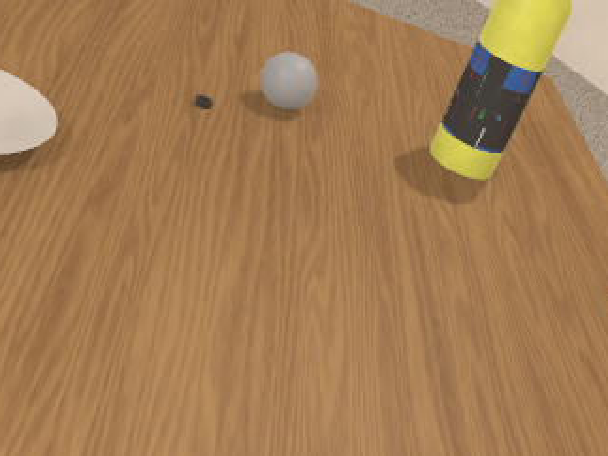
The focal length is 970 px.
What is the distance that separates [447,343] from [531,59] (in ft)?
1.38

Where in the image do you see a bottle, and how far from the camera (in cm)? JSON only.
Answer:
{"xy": [507, 61], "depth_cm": 113.3}

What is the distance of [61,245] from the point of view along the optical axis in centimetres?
81.4

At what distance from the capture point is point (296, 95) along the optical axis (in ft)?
3.78

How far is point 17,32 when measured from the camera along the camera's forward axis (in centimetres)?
111.5

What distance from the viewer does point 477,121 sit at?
3.849ft

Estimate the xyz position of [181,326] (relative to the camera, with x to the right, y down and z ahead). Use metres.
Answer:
(-0.093, 0.077, 0.774)

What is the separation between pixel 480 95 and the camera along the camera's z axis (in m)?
1.16

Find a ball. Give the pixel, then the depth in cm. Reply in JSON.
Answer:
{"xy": [288, 80], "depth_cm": 114.5}

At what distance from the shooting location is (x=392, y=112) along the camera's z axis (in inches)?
51.37

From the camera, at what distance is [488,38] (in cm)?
114.3

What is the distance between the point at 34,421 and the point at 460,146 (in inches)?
27.23

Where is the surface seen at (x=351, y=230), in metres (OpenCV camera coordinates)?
(0.048, 0.003, 0.992)

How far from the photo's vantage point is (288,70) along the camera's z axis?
1.15 metres
